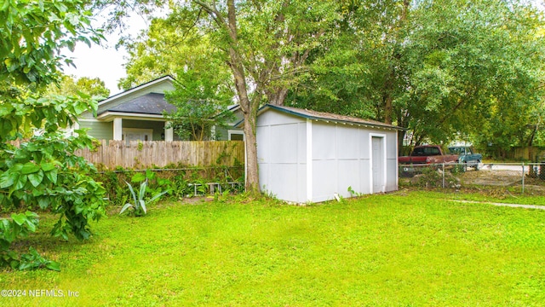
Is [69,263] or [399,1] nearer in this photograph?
[69,263]

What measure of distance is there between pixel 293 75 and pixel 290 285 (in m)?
7.52

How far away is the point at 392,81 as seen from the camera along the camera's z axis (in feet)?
44.4

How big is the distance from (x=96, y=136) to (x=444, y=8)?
1440 cm

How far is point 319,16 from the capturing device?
10.2 meters

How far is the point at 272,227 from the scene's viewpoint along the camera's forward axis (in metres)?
5.95

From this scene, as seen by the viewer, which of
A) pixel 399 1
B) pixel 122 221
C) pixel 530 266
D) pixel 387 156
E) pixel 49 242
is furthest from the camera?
pixel 399 1

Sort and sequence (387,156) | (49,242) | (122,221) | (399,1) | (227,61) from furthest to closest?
1. (399,1)
2. (387,156)
3. (227,61)
4. (122,221)
5. (49,242)

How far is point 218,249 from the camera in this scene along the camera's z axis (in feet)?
15.5

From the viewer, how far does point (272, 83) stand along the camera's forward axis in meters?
9.17

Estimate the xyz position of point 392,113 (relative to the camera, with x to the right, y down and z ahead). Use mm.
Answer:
(6549, -2152, 16781)

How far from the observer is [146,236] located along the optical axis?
5363 mm

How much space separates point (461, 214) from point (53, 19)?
25.4ft

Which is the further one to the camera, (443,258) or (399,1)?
(399,1)

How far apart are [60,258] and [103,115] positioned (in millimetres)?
9011

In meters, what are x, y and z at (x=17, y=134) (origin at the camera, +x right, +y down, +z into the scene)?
(-3.25, -0.24, 3.94)

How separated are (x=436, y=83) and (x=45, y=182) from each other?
10.6 meters

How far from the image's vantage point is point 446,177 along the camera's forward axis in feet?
36.8

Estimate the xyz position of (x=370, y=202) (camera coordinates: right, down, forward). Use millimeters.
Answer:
(2647, 1329, 8383)

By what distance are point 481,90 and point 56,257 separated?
1474cm

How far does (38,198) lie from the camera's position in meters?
3.75

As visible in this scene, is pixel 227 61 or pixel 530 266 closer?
pixel 530 266

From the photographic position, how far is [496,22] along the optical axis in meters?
10.5
